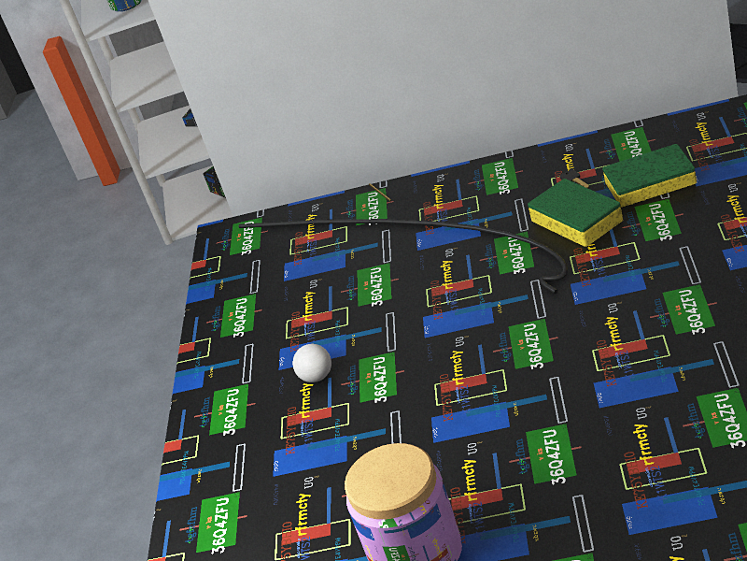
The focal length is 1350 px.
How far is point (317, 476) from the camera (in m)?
1.380
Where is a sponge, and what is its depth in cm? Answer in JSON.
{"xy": [575, 212], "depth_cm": 157.9}
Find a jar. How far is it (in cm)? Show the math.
Position in the image: (401, 506)
Edges: (354, 524), (446, 494)
Size in pixels = √((446 - 354)² + (524 - 494)²) = 97 px
Real size ≈ 8.6 cm
Distance from the camera = focal length · real size / size in pixels = 1350 · 8.6 / 97 = 119.7 cm
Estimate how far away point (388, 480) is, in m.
1.193
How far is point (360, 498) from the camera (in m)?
1.184
